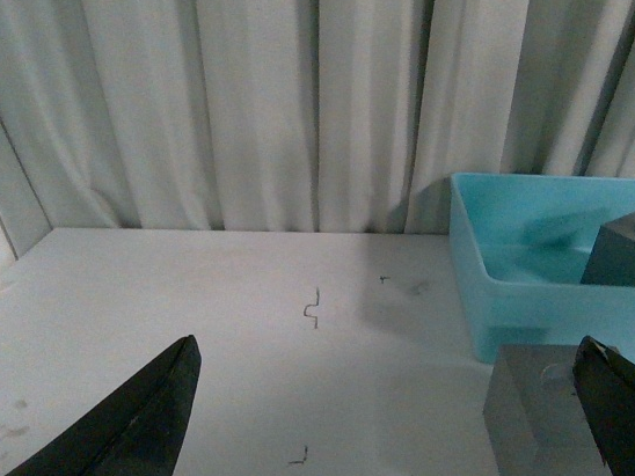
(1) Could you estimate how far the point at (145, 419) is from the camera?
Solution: around 8 cm
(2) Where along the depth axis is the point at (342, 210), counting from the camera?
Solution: around 63 cm
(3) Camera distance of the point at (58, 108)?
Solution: around 57 cm
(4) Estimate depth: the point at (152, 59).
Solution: around 53 cm
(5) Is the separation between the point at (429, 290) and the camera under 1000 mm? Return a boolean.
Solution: true
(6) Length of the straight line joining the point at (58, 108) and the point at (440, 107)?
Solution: around 46 cm
